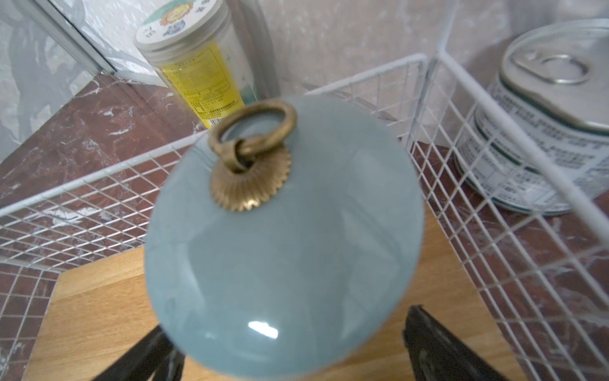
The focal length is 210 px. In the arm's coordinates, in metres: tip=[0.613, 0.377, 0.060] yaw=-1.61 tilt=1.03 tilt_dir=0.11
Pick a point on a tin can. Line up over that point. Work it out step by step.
Tin can: at (543, 132)
Spot straight below the gripper: (312, 318)
Gap right in the picture ≈ 0.116 m
Gap up in the picture ≈ 0.066 m
Picture right, in the arm's axes = (cos(yaw), sin(yaw)) = (cos(-1.61), sin(-1.61)) = (-0.039, -0.999)
Picture up, in the arm's axes = (-sin(yaw), cos(yaw)) = (0.999, -0.039)
Move = gap right × picture right + gap up × picture up = 0.116 × (-0.039, -0.999) + 0.066 × (0.999, -0.039) = (0.061, -0.118) m
Target = tip + move = (0.613, 0.377) + (0.061, -0.118) = (0.674, 0.259) m
Length of the move = √(0.061² + (-0.118)²) = 0.133 m
Lined up before the move (within 0.02 m)? 0.133 ≥ 0.02, so no
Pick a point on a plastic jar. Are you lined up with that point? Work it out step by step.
Plastic jar: at (197, 65)
Spot straight below the gripper: (312, 318)
Gap right in the picture ≈ -0.081 m
Gap up in the picture ≈ 0.168 m
Picture right, in the arm's axes = (cos(yaw), sin(yaw)) = (cos(-1.61), sin(-1.61)) = (-0.039, -0.999)
Picture up, in the arm's axes = (-sin(yaw), cos(yaw)) = (0.999, -0.039)
Move = gap right × picture right + gap up × picture up = -0.081 × (-0.039, -0.999) + 0.168 × (0.999, -0.039) = (0.171, 0.074) m
Target = tip + move = (0.613, 0.377) + (0.171, 0.074) = (0.784, 0.451) m
Length of the move = √(0.171² + 0.074²) = 0.186 m
Lined up (within 0.02 m)? 0.186 ≥ 0.02, so no
